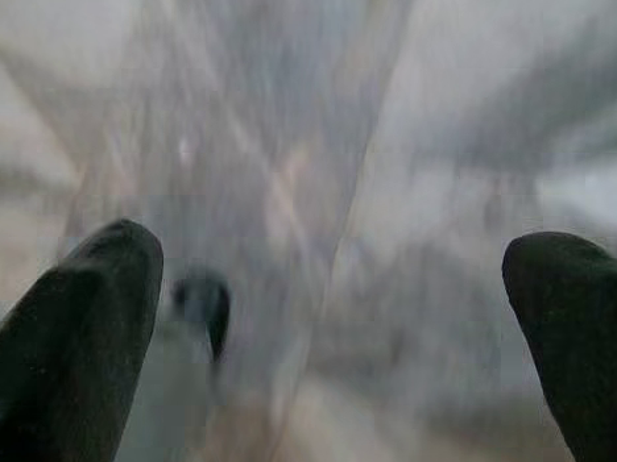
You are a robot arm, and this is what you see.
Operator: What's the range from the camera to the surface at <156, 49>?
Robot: 62.8 centimetres
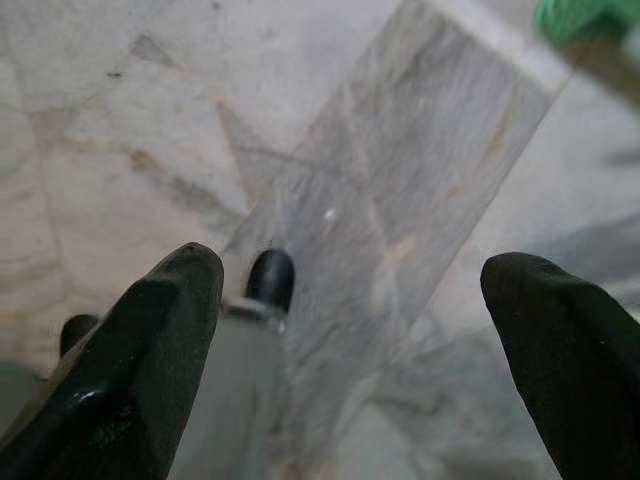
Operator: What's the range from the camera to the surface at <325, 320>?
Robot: 63.5 centimetres
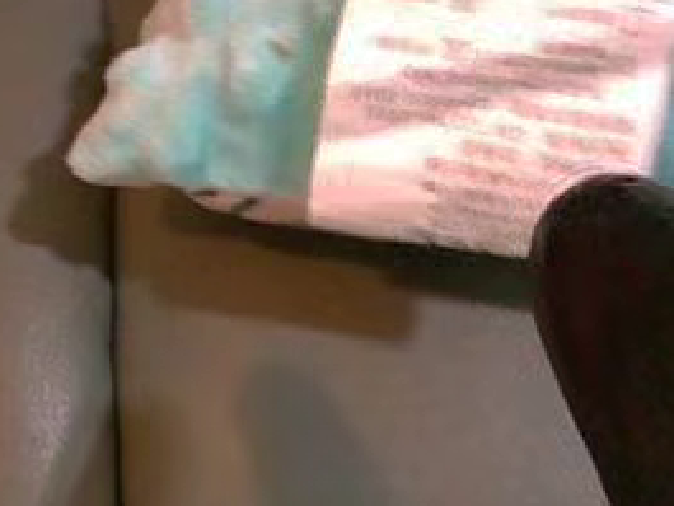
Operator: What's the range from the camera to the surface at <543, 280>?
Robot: 11.0 centimetres
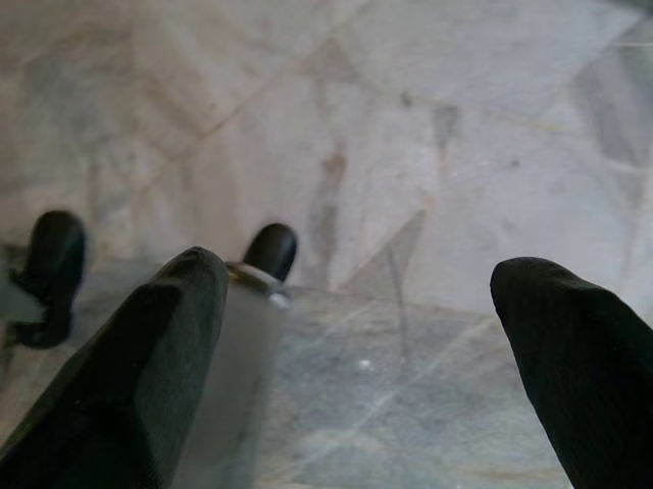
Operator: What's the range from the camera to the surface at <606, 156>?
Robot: 65.9 centimetres
